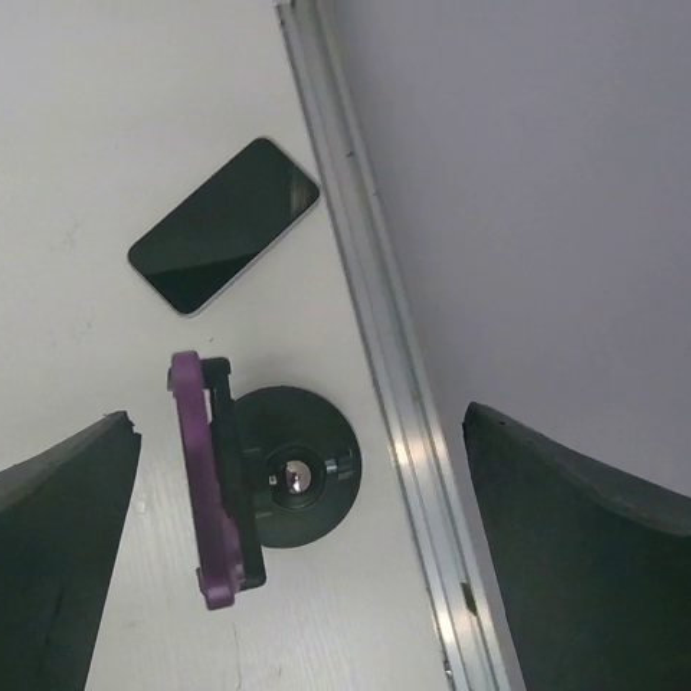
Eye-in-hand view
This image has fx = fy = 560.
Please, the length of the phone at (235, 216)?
14.3 cm
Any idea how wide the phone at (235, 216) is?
6.8 cm
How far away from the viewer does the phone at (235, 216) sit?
42.2 cm
